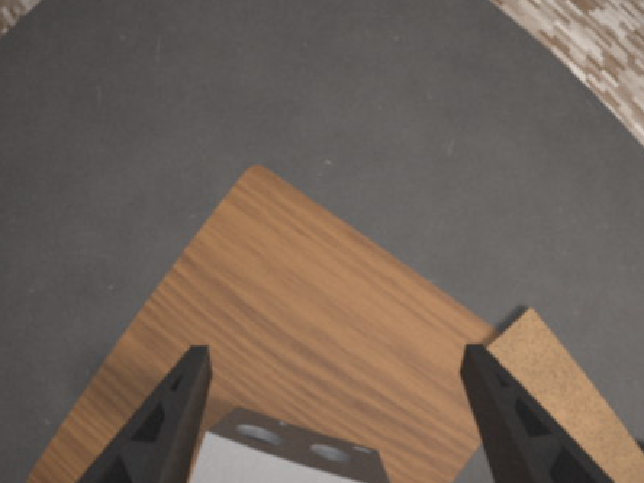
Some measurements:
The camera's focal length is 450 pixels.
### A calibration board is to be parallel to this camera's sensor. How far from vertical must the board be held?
~79°.

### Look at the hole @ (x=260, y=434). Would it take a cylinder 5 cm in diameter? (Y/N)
N.

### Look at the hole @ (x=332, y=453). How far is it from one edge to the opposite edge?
~3 cm.

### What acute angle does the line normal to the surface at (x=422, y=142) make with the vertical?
~0°.

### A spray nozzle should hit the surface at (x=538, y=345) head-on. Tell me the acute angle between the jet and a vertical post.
~10°.

